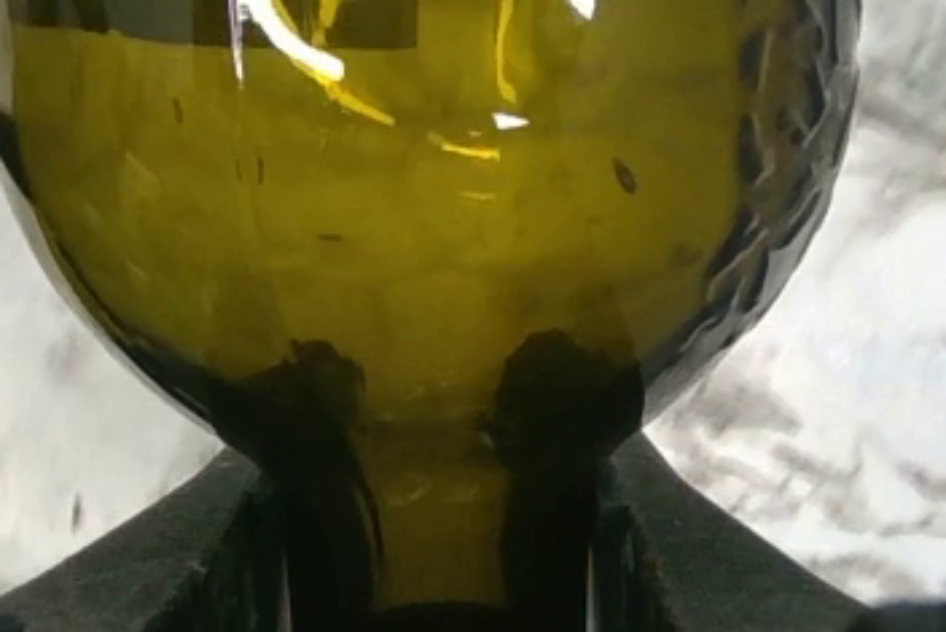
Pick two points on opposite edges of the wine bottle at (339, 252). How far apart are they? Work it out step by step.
True size ≈ 6.7 cm
Edge pixels: (41, 252), (799, 252)
Size in the image = 799 - 41 = 758 px
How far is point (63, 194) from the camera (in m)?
0.096
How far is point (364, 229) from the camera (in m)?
0.091
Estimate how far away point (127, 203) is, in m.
0.094
